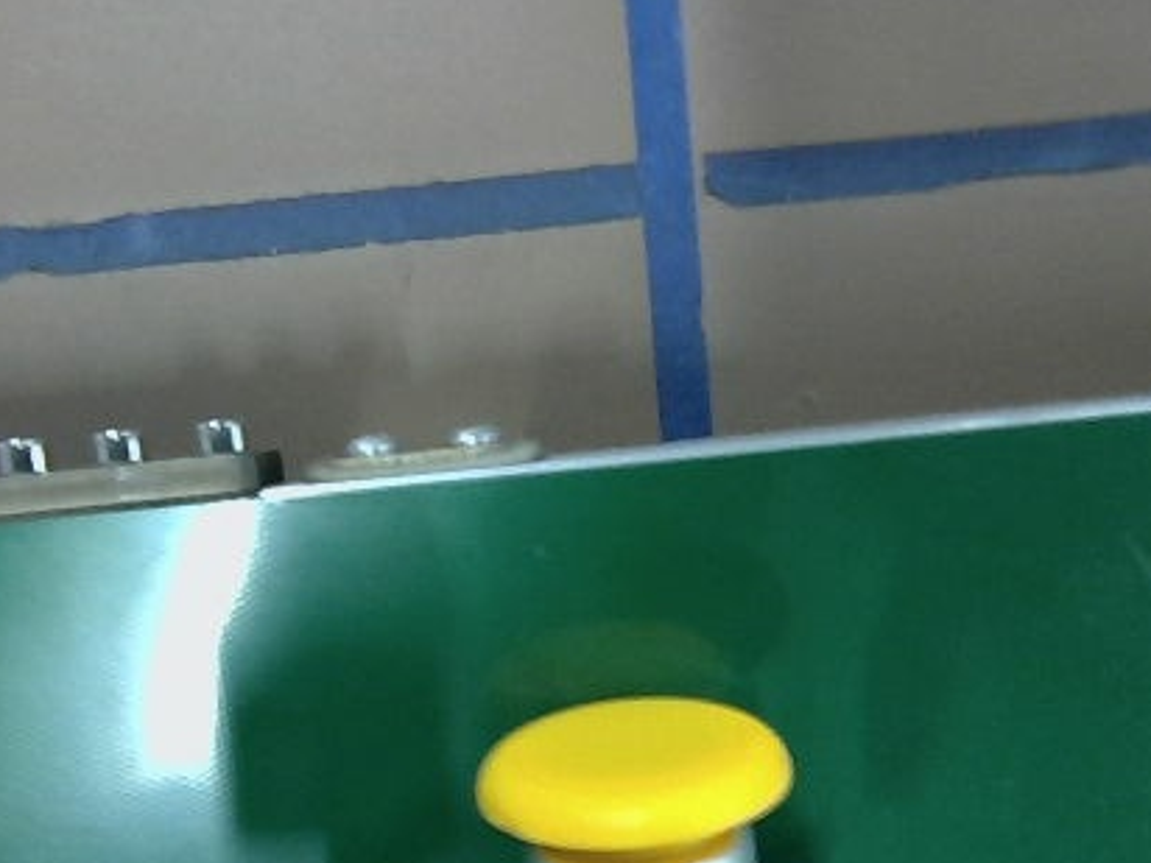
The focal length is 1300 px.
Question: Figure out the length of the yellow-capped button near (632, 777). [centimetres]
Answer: About 4.3 cm

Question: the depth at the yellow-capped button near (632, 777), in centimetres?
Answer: About 16.9 cm

